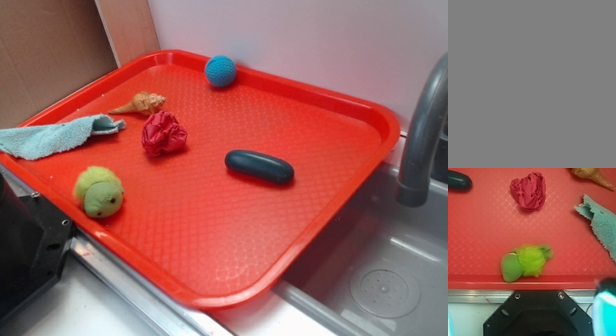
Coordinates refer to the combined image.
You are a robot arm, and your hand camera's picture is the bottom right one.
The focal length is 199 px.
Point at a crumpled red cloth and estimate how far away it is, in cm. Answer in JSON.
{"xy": [528, 191], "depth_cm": 27.4}
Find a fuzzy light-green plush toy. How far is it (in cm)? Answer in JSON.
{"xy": [525, 262], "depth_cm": 25.5}
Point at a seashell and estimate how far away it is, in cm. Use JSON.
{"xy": [589, 171], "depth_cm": 28.3}
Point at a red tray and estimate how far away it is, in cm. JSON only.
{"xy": [461, 247], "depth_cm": 28.5}
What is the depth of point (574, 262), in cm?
28.6
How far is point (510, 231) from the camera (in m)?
0.29
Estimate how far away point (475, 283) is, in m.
0.26
